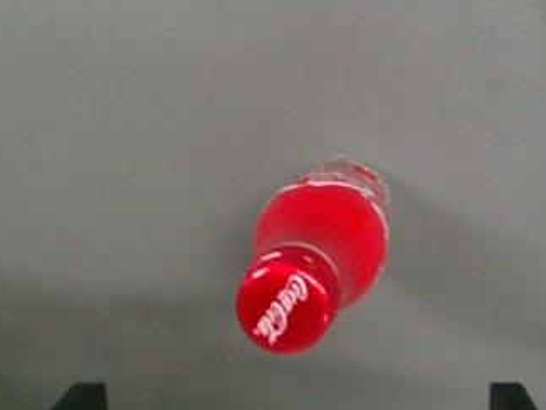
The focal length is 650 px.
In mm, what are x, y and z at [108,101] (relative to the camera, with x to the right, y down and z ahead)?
(-92, -59, 373)

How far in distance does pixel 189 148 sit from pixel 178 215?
39mm

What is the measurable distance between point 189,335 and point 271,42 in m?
0.174

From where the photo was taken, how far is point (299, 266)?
174 mm

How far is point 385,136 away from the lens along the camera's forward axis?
0.348 meters

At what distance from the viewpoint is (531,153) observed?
33.5cm

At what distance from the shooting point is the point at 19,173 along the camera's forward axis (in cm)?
38.9

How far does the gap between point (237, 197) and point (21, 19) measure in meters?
0.159

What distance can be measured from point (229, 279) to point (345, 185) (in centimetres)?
14.7

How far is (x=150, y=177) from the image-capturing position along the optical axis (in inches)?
14.75

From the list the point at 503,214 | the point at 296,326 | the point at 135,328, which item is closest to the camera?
the point at 296,326

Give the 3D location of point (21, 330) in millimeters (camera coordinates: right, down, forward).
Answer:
(-149, 74, 403)

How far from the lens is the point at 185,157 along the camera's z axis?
369 millimetres

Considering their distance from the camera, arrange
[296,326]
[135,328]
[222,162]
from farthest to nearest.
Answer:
[135,328] → [222,162] → [296,326]

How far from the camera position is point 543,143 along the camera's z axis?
0.333m

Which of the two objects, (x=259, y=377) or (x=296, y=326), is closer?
(x=296, y=326)

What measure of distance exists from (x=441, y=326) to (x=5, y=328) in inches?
10.10

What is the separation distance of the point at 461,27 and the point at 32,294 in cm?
28.9

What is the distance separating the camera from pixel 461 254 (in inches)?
13.76

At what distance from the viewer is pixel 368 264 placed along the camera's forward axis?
0.747 feet

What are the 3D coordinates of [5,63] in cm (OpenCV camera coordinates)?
(-15.2, -8.2, 38.0)

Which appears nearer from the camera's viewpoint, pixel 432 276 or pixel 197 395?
pixel 432 276

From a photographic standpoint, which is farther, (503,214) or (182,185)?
(182,185)
